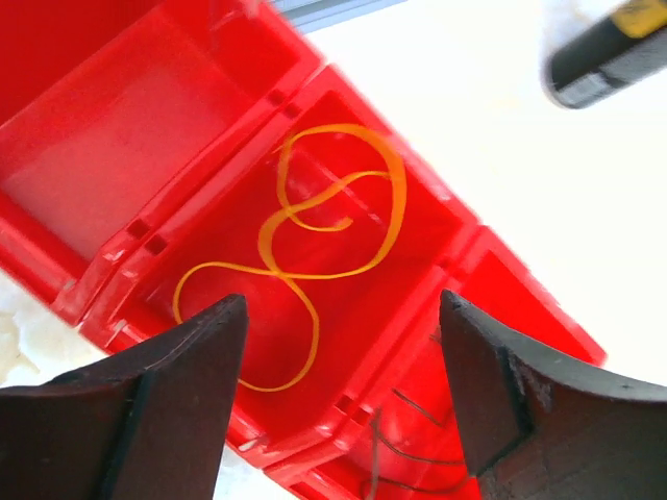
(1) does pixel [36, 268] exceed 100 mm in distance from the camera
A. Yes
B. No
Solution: A
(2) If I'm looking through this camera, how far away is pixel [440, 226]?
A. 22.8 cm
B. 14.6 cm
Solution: A
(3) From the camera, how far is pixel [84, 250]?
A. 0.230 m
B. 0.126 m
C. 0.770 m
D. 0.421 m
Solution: A
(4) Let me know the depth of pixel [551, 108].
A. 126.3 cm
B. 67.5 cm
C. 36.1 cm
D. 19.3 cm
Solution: C
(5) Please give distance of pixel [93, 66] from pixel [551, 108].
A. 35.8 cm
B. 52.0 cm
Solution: A
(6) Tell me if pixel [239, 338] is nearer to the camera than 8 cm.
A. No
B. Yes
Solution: A
